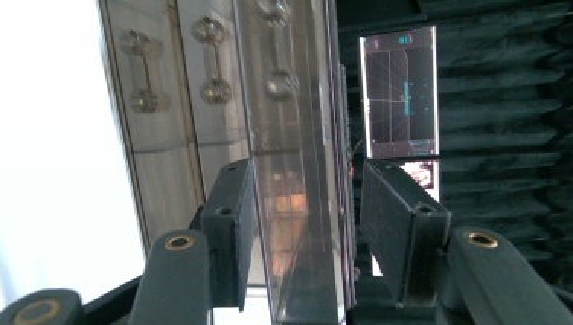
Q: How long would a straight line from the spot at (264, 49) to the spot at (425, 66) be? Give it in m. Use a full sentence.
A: In the real scene, the spot at (264, 49) and the spot at (425, 66) are separated by 1.5 meters, point to point.
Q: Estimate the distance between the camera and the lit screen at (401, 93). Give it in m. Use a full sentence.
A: Relative to the camera, the lit screen at (401, 93) sits at a depth of 1.5 meters.
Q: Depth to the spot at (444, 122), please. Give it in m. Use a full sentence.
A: Relative to the camera, the spot at (444, 122) sits at a depth of 1.7 meters.
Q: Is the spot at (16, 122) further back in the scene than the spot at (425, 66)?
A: No
